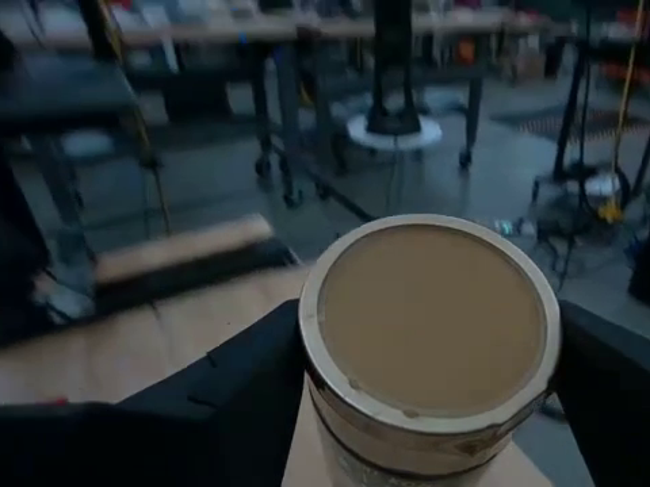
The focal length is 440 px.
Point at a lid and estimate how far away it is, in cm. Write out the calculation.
Position in the image: (431, 309)
Edge pixels: (301, 323), (558, 323)
Size in the image = 558 − 301 = 257 px
Real size ≈ 5.5 cm
Distance = focal length × real size / size in the image = 440 × 5.5 / 257 = 9.4 cm
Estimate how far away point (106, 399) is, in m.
0.517
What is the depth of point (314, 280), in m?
0.098
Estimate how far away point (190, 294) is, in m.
0.703
